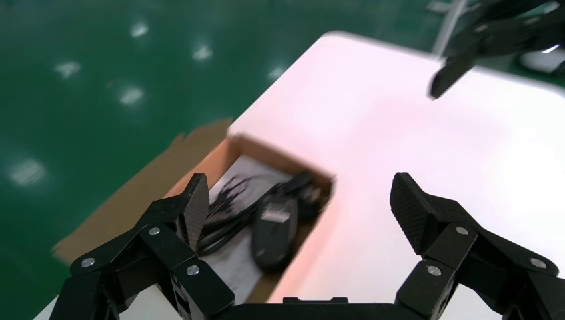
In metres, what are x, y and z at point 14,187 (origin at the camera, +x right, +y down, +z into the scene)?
(-1.283, 0.115, 1.371)

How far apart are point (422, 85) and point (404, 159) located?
0.221 meters

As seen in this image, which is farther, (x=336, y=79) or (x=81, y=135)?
(x=81, y=135)

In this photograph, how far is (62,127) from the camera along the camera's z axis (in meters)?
1.584

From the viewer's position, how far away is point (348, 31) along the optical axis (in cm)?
204.1

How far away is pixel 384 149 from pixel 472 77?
12.64 inches

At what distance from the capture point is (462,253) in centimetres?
9.2

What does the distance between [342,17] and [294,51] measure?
0.570 m

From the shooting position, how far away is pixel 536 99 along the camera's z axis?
59.0cm

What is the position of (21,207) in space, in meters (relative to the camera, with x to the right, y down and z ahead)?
(-1.193, 0.201, 1.311)

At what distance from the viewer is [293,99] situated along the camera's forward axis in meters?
0.598

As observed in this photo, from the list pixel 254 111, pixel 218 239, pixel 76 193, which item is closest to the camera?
pixel 218 239

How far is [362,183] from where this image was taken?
467mm

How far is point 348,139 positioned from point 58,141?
1.651 meters

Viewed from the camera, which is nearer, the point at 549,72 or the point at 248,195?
the point at 248,195

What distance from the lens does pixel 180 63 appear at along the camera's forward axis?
6.194ft

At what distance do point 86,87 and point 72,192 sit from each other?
771mm

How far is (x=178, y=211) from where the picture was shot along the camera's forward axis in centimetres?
11.9

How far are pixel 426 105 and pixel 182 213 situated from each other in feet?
1.910

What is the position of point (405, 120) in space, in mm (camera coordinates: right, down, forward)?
(234, -83, 553)

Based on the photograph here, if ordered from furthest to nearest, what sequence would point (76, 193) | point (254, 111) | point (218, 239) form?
1. point (76, 193)
2. point (254, 111)
3. point (218, 239)

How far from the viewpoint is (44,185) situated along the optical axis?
4.517 feet

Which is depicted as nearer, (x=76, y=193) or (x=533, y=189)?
(x=533, y=189)
